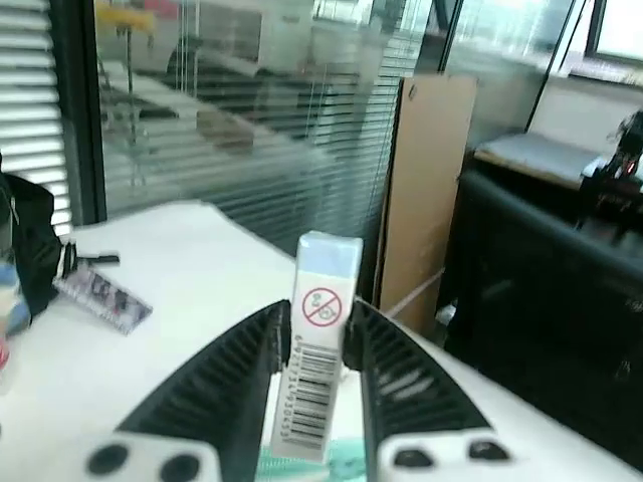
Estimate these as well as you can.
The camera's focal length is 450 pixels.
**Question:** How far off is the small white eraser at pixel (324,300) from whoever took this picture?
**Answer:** 0.13 metres

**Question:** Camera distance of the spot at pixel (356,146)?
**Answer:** 1.24 metres

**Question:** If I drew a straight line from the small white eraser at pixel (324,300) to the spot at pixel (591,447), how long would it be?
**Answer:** 0.49 metres

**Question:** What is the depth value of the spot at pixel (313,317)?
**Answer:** 0.13 metres

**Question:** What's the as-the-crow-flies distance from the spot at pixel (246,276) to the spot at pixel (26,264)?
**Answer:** 0.27 metres

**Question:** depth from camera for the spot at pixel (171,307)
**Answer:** 0.57 metres

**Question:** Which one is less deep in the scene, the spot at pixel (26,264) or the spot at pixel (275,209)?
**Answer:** the spot at pixel (26,264)

